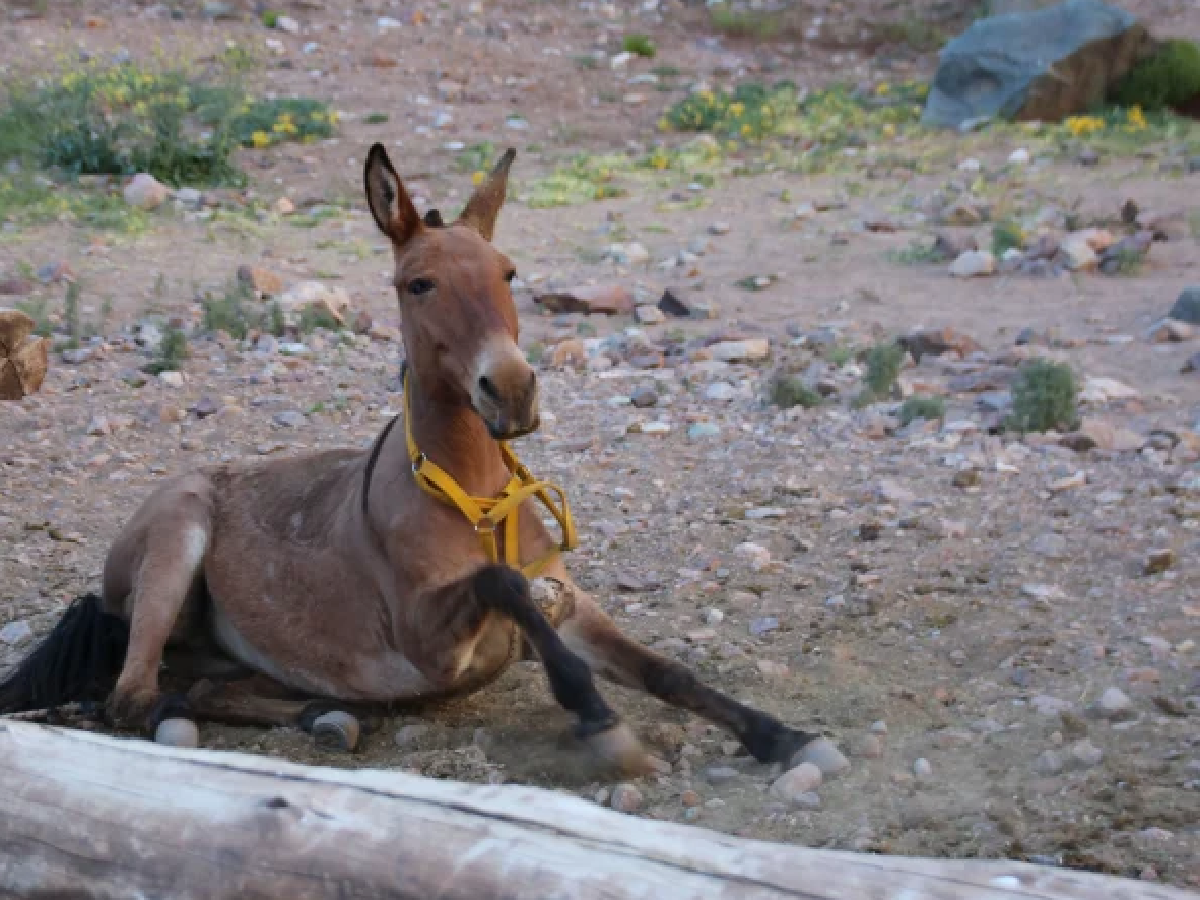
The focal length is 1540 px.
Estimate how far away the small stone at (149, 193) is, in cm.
1072.7
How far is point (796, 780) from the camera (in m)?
3.811
